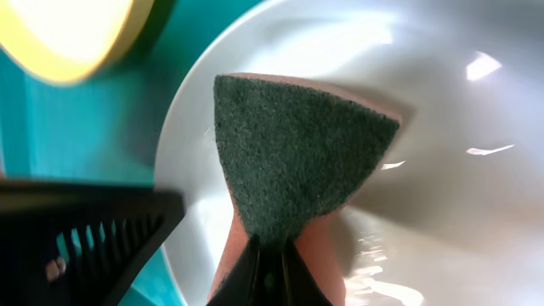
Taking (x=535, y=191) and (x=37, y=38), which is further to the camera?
(x=37, y=38)

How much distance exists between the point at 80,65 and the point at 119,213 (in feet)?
0.38

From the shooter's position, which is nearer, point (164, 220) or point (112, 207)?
point (112, 207)

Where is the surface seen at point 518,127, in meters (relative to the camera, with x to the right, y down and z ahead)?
(0.078, -0.008, 0.086)

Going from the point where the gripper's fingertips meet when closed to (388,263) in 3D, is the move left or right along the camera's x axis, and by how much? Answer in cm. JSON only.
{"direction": "right", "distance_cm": 4.7}

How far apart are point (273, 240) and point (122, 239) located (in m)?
0.08

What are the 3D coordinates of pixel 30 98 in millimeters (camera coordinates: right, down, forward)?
(-194, -44, 221)

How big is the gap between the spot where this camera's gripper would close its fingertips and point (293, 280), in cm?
3.2

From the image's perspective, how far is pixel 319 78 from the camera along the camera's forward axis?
0.11 m

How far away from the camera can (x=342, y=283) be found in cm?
11.8

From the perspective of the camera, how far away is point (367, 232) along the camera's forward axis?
0.11 metres

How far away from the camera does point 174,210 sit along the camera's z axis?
0.452ft

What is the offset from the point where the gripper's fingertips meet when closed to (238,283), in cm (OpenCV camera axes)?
(-0.7, -0.5, -3.2)

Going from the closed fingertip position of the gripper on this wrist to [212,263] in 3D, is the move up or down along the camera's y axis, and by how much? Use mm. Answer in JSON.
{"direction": "down", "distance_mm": 27}

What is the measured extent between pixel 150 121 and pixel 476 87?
0.510 ft

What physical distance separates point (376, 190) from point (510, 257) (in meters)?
0.05

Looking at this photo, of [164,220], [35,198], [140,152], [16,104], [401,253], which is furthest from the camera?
[16,104]

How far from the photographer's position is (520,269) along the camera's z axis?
3.61 inches

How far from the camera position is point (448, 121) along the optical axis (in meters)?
0.09

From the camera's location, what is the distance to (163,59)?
0.15m

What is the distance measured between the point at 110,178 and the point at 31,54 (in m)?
0.10

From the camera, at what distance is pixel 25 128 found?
0.23 m

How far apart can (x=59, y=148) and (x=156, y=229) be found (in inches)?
5.68

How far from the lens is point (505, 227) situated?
92 millimetres

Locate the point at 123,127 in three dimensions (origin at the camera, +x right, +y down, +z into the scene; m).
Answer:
(-0.092, -0.015, 0.173)

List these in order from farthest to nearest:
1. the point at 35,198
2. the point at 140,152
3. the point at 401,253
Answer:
the point at 140,152, the point at 401,253, the point at 35,198

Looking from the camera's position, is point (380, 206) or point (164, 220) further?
point (164, 220)
